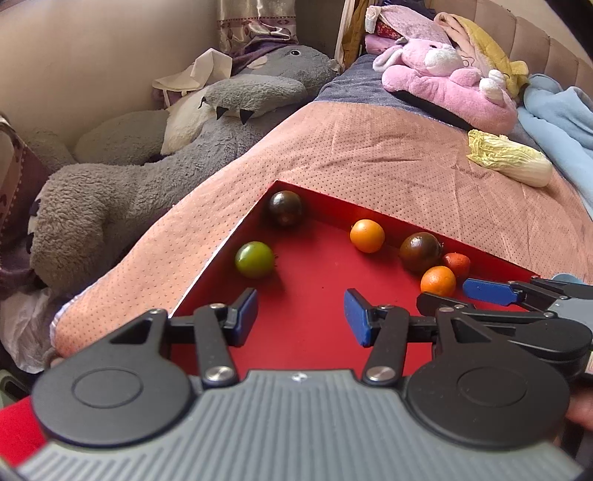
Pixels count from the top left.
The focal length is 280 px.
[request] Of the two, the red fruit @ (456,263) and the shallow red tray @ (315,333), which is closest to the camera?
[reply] The shallow red tray.
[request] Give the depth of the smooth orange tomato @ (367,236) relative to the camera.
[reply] About 0.249 meters.
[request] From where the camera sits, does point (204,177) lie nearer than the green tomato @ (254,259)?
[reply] No.
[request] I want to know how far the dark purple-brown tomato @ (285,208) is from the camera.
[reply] About 0.253 meters.
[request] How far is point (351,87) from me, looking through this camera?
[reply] About 0.670 meters.
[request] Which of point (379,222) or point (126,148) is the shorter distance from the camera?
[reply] Point (379,222).
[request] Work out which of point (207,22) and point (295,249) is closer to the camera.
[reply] Point (295,249).
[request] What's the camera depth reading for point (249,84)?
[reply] About 0.750 meters.
